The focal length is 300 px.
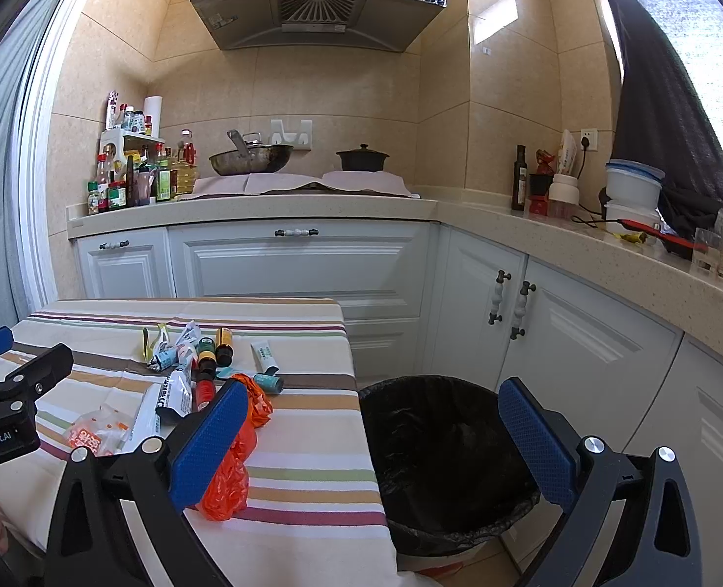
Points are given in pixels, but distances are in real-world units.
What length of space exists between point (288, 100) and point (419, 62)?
66.9 cm

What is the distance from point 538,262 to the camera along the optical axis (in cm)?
48.1

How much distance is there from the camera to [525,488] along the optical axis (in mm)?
274

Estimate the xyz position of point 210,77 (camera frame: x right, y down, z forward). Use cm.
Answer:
(-71.8, -101.1, 101.8)

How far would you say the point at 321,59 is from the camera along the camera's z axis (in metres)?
1.091

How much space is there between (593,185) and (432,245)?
25.67 inches

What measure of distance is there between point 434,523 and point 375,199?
2.518ft

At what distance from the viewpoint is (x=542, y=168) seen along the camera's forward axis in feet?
2.822

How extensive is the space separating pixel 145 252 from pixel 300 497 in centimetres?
85.5

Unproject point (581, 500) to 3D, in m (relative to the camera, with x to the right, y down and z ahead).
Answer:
(0.050, 0.048, 0.043)

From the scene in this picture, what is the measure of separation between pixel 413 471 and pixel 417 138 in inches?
53.44

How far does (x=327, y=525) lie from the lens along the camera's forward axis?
16.3 cm

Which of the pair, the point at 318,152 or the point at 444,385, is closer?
the point at 444,385

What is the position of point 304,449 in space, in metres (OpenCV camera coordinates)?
(-0.050, 0.134, 0.232)

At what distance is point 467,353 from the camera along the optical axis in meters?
0.747

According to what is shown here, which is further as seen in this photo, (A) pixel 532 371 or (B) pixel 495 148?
(B) pixel 495 148

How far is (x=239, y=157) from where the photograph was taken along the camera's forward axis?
2.821 ft

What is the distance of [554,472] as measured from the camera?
2.42 inches

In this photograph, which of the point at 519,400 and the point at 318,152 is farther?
the point at 318,152

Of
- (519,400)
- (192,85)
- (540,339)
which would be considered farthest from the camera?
(192,85)

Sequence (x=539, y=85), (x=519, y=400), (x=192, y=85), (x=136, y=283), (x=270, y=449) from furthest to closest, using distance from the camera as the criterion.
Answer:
(x=192, y=85) → (x=539, y=85) → (x=136, y=283) → (x=270, y=449) → (x=519, y=400)

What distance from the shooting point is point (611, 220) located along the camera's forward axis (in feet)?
1.768

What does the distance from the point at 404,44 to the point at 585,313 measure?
136.3cm
